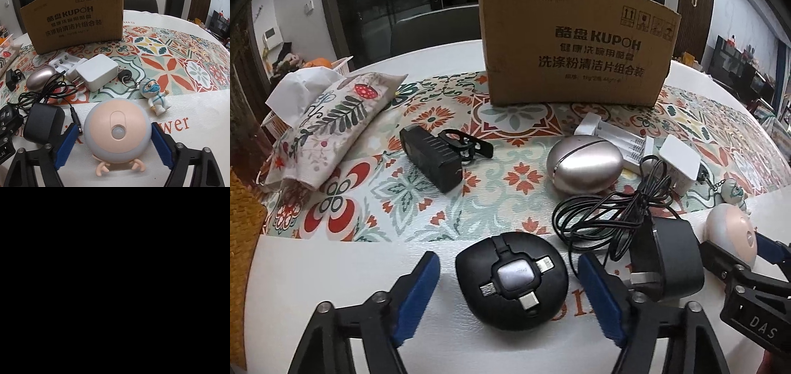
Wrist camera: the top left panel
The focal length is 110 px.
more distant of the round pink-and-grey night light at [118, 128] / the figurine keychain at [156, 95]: The figurine keychain
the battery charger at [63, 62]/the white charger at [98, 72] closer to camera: The white charger
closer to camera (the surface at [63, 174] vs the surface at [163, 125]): The surface at [63, 174]
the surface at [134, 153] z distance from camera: 85 millimetres
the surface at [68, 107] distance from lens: 137 millimetres
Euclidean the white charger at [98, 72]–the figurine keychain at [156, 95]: 83 millimetres
